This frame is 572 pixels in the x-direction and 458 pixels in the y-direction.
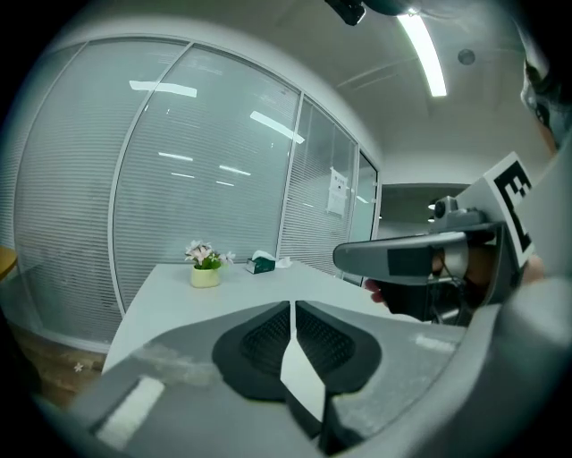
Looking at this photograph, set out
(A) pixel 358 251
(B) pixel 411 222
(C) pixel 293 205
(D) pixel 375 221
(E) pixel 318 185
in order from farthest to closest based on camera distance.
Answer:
(B) pixel 411 222
(D) pixel 375 221
(E) pixel 318 185
(C) pixel 293 205
(A) pixel 358 251

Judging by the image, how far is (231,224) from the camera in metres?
0.804

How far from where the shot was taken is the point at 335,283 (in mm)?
686

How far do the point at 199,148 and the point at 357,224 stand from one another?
1.912 meters

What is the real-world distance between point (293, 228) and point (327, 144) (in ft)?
3.187

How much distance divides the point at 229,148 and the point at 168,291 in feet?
2.696

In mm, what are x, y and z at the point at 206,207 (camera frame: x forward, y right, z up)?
(702, -476, 136)

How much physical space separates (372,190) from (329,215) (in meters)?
1.296

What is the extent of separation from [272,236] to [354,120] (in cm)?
205.0

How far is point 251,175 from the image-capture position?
841 millimetres

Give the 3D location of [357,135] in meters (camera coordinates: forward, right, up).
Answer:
(1.576, 0.999, 1.386)

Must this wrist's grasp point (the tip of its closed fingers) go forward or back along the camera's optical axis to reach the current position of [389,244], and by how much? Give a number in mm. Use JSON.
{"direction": "back", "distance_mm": 27}

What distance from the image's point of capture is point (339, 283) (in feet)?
2.265

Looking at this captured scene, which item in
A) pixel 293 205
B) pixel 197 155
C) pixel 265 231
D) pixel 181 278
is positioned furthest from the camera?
pixel 293 205

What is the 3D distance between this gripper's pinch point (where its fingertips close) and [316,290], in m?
0.544

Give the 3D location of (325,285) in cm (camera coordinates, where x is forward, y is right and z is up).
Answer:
(64.7, 18.9, -27.6)

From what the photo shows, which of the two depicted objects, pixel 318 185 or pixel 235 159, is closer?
pixel 235 159

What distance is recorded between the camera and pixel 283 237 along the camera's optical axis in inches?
41.03

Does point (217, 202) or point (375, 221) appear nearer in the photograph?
point (217, 202)

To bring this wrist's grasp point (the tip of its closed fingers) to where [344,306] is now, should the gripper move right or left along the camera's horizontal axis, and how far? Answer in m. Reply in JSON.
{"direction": "right", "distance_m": 0.208}

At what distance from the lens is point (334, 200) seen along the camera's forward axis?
4.520 ft

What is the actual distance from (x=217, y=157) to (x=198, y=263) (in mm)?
615

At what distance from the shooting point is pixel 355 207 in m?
1.627

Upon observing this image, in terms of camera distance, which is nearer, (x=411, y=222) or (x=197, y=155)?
(x=197, y=155)

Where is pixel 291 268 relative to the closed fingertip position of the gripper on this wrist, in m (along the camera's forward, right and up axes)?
(0.765, 0.014, -0.194)

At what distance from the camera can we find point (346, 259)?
0.108m

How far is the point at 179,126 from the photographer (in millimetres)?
527
